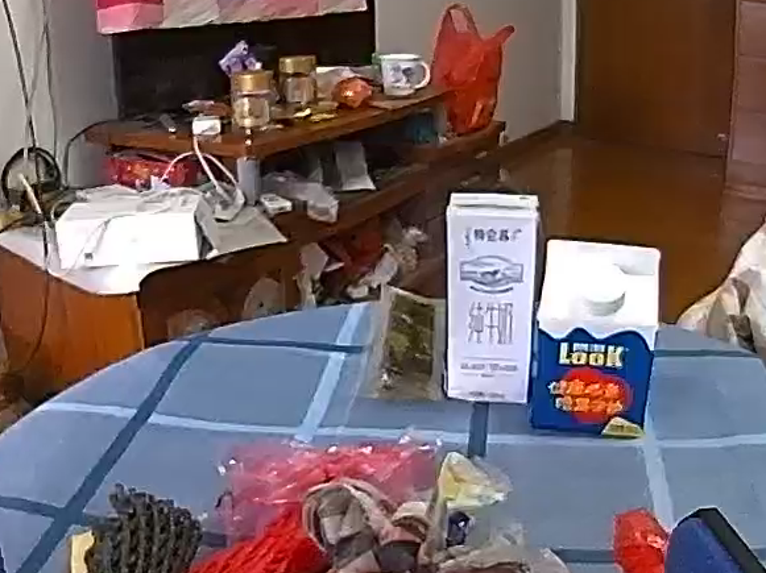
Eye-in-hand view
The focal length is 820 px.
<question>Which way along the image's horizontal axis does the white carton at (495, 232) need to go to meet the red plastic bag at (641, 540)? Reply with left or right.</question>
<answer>right</answer>
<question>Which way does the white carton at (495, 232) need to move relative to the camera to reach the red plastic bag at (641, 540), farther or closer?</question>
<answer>closer</answer>
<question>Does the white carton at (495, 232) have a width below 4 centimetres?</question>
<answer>no</answer>
